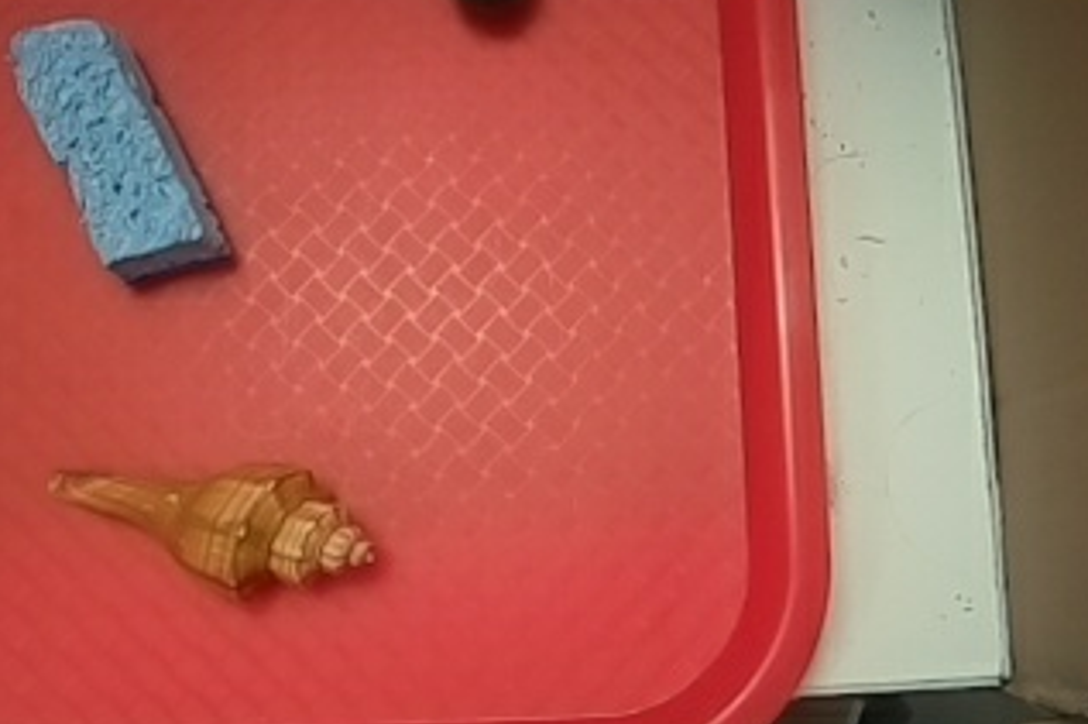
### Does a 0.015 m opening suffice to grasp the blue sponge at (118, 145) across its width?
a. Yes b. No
b

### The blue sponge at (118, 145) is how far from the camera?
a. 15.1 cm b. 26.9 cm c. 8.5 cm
b

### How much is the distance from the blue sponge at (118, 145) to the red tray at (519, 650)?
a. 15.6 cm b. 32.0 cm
a

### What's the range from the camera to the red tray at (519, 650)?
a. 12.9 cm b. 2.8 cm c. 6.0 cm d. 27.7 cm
d

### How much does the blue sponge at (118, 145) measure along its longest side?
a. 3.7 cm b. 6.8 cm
b

